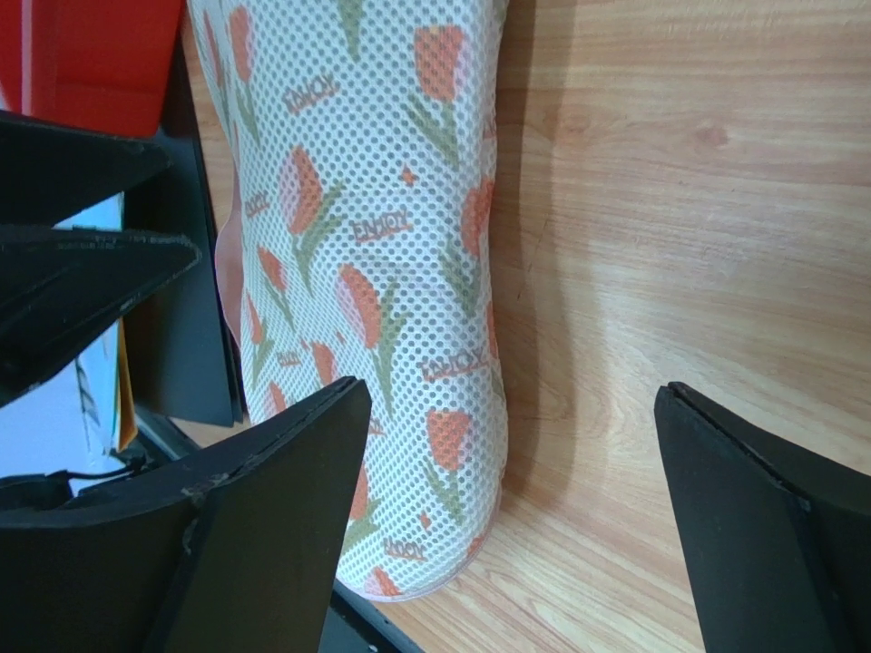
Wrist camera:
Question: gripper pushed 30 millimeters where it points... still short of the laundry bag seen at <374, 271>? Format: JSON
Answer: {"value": true}

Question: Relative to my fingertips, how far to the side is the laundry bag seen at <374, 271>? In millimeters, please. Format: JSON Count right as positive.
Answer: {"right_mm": -44}

